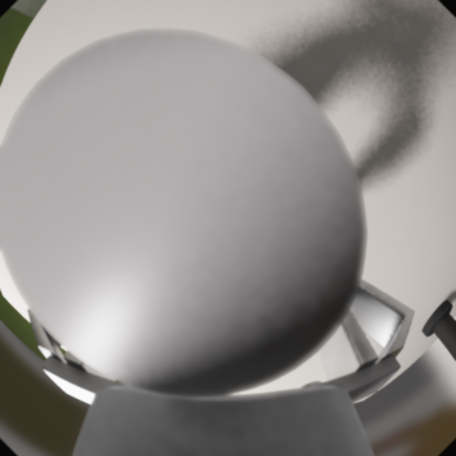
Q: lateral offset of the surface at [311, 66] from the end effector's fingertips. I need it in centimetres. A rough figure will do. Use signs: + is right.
6
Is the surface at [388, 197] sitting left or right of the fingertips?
right
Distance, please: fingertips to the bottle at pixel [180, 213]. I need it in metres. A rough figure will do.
0.11
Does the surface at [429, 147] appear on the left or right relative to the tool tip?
right
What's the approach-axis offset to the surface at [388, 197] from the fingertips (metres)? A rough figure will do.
0.02
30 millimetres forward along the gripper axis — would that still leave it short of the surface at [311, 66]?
No
